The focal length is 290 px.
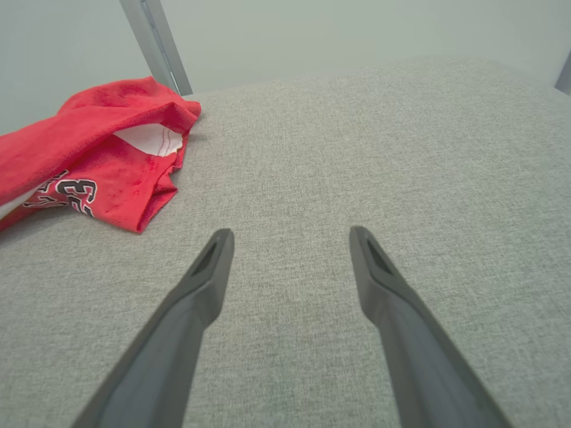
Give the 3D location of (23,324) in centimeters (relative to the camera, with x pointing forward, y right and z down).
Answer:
(16.0, -15.0, 6.4)

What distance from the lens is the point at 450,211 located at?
179 millimetres

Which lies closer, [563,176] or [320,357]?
[320,357]

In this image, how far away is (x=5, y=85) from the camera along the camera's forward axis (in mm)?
635

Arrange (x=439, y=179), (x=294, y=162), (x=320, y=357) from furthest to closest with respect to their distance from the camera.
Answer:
(x=294, y=162)
(x=439, y=179)
(x=320, y=357)

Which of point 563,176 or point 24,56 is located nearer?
point 563,176

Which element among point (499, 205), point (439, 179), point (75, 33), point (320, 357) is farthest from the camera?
point (75, 33)

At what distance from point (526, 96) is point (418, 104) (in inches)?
3.96

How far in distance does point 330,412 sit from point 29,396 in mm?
145

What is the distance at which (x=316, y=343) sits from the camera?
138 mm

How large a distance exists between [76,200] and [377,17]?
0.676m

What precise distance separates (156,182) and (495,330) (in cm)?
21.6

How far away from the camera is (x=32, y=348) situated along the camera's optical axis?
0.494 ft

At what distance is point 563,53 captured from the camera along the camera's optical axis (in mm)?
680

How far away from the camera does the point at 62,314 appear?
0.161 metres

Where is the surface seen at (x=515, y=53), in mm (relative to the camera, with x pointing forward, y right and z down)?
(680, 546, -380)

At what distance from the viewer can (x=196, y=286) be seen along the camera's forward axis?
8.0 centimetres

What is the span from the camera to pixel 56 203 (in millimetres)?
209

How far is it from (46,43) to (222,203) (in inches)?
27.42

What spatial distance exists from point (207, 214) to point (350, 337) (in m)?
0.118

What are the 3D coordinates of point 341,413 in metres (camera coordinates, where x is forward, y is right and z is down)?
(0.121, 0.023, 0.083)

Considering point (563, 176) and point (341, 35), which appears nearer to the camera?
point (563, 176)

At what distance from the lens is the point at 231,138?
0.866 ft
